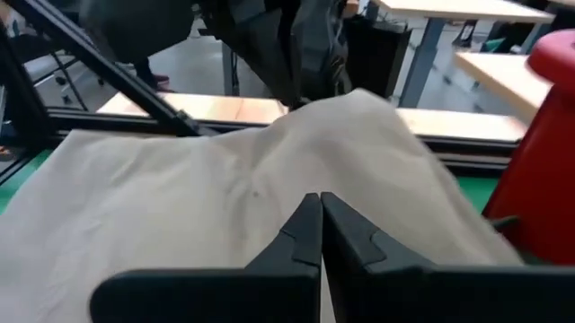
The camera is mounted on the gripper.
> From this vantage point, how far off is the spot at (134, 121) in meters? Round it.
0.40
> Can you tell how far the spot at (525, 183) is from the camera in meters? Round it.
0.20
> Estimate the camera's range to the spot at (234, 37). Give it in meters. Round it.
0.17
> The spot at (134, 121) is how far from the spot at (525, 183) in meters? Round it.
0.43
